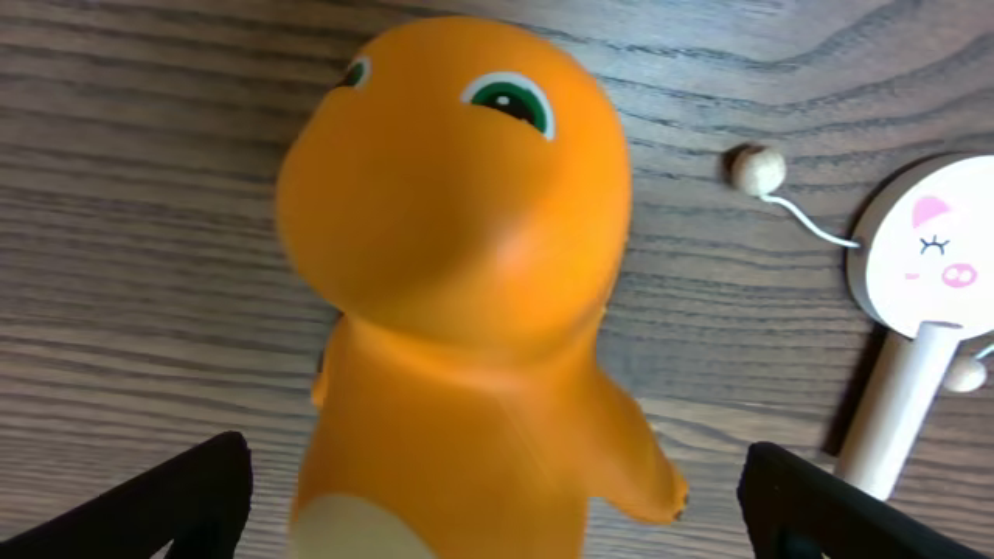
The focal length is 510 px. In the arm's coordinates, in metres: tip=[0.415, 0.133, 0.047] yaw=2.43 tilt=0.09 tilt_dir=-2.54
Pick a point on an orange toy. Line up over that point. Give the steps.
Orange toy: pixel (454, 204)
Going straight down, the gripper lands at: (494, 459)
Offset right in the picture ≈ -0.005 m
Offset up in the picture ≈ 0.051 m
Picture right, in the arm's axes = (cos(yaw), sin(yaw)) = (cos(2.43), sin(2.43)) = (-0.757, 0.653)
Picture up, in the arm's axes = (-sin(yaw), cos(yaw)) = (-0.653, -0.757)
Move = offset right · picture right + offset up · picture up = -0.005 · (-0.757, 0.653) + 0.051 · (-0.653, -0.757) = (-0.030, -0.042) m
New position = tip + move = (0.415, 0.133) + (-0.030, -0.042) = (0.385, 0.091) m
Distance to move = √((-0.030)² + (-0.042)²) = 0.052 m
Lined up to begin with (within 0.02 m)? 0.052 ≥ 0.02, so no
